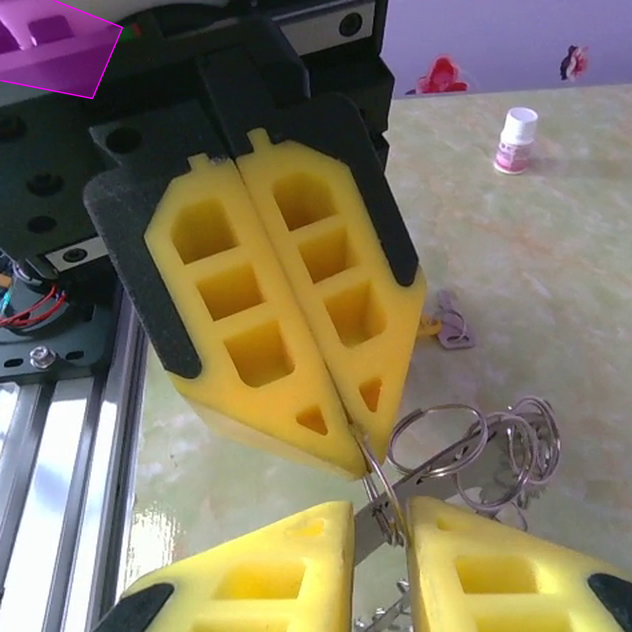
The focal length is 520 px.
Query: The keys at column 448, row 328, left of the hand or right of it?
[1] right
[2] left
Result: [1]
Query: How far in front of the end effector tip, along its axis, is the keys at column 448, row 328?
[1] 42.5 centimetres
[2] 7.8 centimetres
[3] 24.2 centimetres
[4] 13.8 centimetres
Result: [3]
